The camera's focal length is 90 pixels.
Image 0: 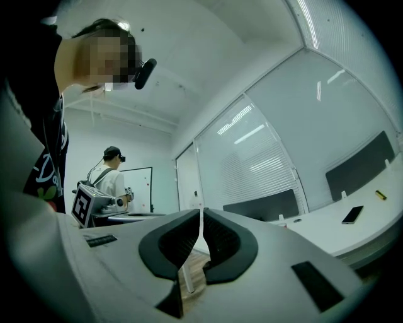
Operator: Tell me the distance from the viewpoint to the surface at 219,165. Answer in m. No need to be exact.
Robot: In camera coordinates, the surface at 219,165 has a depth of 1.4 m.
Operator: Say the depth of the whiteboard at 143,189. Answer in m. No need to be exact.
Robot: Relative to the camera, the whiteboard at 143,189 sits at a depth of 1.2 m.
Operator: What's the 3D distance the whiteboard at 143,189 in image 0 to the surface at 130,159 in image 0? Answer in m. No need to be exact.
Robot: A string stretched from the whiteboard at 143,189 in image 0 to the surface at 130,159 in image 0 would measure 1.2 m.
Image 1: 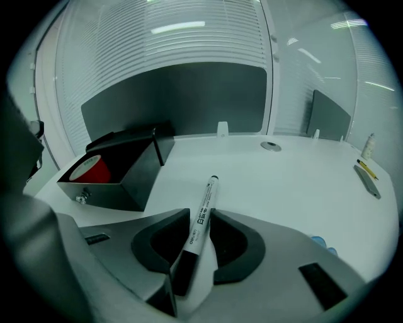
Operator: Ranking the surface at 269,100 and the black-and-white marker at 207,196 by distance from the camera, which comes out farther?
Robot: Of the surface at 269,100 and the black-and-white marker at 207,196, the one farther from the camera is the surface at 269,100.
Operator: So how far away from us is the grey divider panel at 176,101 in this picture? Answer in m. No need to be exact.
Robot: The distance from the camera to the grey divider panel at 176,101 comes out to 0.3 m.
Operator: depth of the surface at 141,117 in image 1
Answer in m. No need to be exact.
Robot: The surface at 141,117 in image 1 is at a depth of 0.3 m.
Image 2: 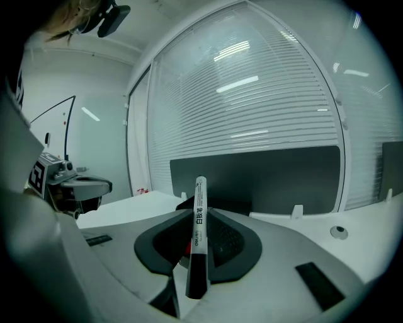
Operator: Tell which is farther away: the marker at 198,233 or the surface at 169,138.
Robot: Of the marker at 198,233 and the surface at 169,138, the camera is farther from the surface at 169,138.
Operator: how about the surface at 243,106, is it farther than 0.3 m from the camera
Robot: Yep.
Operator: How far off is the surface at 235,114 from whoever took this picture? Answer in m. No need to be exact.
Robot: Looking through the camera, the surface at 235,114 is about 0.4 m away.
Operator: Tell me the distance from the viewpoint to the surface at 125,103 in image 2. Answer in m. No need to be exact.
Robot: The distance from the camera to the surface at 125,103 in image 2 comes out to 1.3 m.
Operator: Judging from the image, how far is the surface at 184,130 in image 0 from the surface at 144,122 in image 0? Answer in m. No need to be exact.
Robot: The Euclidean distance from the surface at 184,130 in image 0 to the surface at 144,122 in image 0 measures 1.4 m.
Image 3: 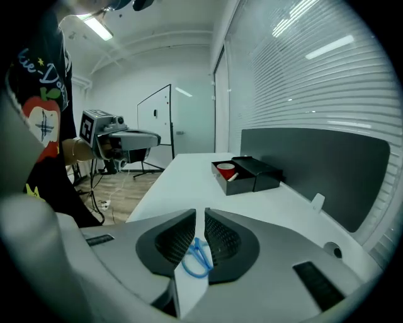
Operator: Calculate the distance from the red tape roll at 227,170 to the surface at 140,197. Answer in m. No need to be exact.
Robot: The distance from the red tape roll at 227,170 to the surface at 140,197 is 1.6 m.
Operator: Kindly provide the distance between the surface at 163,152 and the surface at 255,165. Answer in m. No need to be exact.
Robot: As the crow flies, the surface at 163,152 to the surface at 255,165 is 2.0 m.
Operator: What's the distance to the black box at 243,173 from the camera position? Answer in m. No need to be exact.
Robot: Along the camera's viewing axis, the black box at 243,173 is 0.4 m out.
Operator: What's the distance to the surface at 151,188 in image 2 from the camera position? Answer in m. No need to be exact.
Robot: Seen from the camera, the surface at 151,188 in image 2 lies at a depth of 0.8 m.
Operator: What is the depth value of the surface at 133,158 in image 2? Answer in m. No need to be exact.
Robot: From where the picture was taken, the surface at 133,158 in image 2 is about 1.4 m away.
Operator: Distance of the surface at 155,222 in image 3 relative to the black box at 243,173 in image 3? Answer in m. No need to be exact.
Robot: The distance separating the black box at 243,173 in image 3 and the surface at 155,222 in image 3 is roughly 0.4 m.
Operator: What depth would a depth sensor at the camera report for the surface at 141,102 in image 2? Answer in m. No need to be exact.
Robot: The surface at 141,102 in image 2 lies at roughly 1.1 m from the camera.
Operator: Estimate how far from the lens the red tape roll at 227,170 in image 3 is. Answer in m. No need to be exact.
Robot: In camera coordinates, the red tape roll at 227,170 in image 3 has a depth of 0.4 m.
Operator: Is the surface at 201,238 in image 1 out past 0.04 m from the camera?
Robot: Yep.
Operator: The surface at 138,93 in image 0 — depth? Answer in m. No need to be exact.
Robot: The photo places the surface at 138,93 in image 0 at a depth of 1.9 m.
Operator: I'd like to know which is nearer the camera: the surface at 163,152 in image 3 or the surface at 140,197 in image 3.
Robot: For the surface at 163,152 in image 3 versus the surface at 140,197 in image 3, closer to the camera is the surface at 140,197 in image 3.
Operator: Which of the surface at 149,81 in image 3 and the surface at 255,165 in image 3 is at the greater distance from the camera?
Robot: For the surface at 149,81 in image 3 versus the surface at 255,165 in image 3, the deeper object is the surface at 149,81 in image 3.
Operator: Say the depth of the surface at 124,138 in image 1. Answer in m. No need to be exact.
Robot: Along the camera's viewing axis, the surface at 124,138 in image 1 is 0.2 m out.
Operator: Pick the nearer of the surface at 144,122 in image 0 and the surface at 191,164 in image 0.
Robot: From the camera's viewpoint, the closer of the surface at 144,122 in image 0 and the surface at 191,164 in image 0 is the surface at 191,164 in image 0.
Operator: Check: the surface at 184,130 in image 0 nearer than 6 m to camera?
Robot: Yep.
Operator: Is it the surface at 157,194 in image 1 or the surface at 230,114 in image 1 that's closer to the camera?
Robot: Between the surface at 230,114 in image 1 and the surface at 157,194 in image 1, the nearer to the camera turns out to be the surface at 157,194 in image 1.
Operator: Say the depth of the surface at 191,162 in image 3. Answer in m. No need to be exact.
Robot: The camera sees the surface at 191,162 in image 3 at a depth of 0.7 m.
